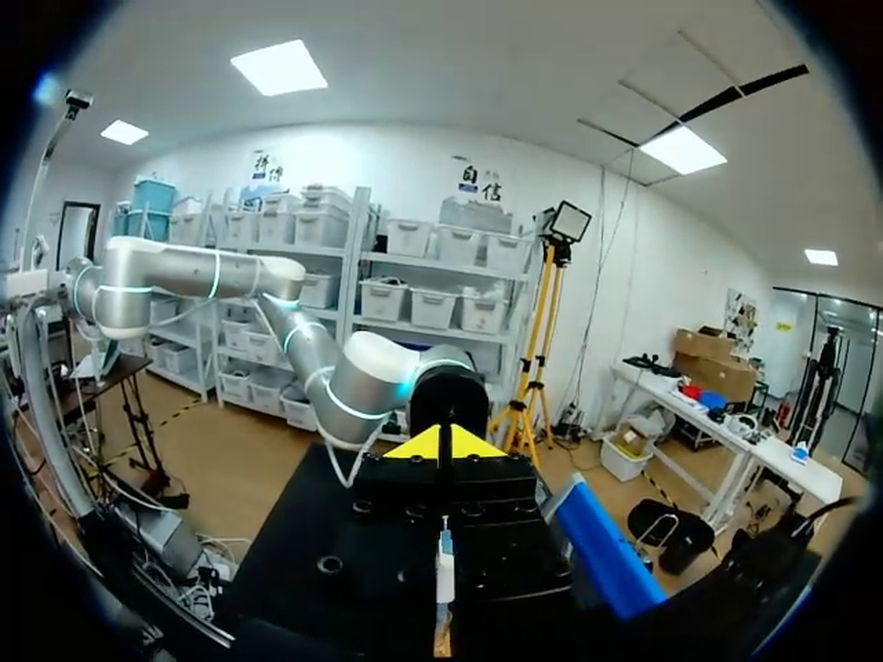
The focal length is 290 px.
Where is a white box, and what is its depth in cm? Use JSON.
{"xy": [431, 304], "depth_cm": 175.2}
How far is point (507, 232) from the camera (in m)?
2.31
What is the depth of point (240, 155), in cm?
203.0
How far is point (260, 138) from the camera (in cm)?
202.7
